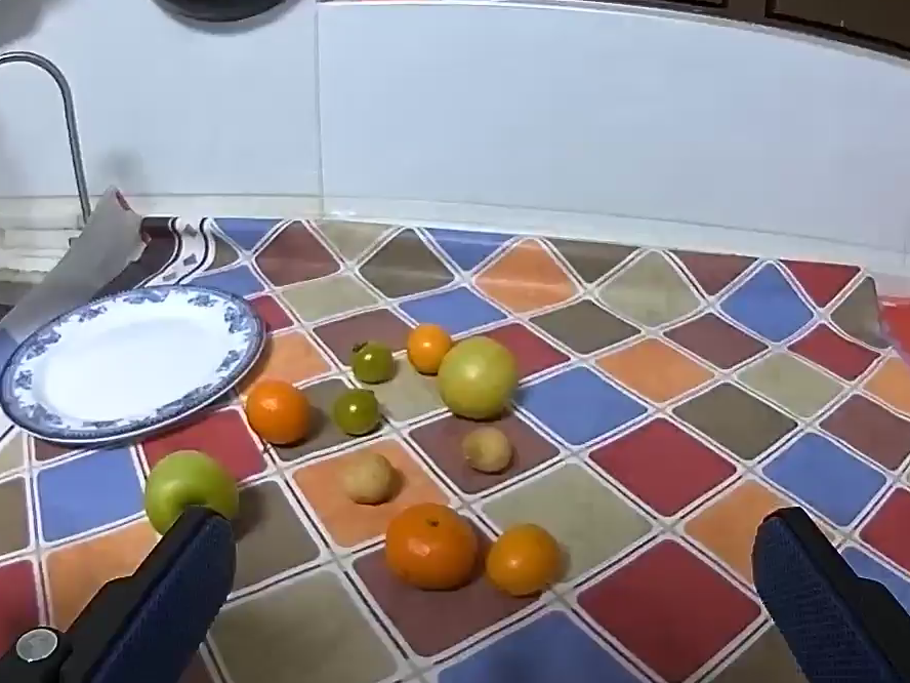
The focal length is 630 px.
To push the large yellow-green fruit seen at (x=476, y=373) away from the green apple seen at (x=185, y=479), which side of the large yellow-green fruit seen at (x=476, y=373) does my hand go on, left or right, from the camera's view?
left
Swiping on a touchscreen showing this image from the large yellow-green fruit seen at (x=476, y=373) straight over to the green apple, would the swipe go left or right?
left
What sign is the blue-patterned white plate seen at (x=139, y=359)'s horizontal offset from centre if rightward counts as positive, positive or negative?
negative
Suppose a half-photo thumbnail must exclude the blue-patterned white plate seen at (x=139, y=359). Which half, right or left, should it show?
right
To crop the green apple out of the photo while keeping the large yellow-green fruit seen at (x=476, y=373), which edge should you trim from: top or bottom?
bottom
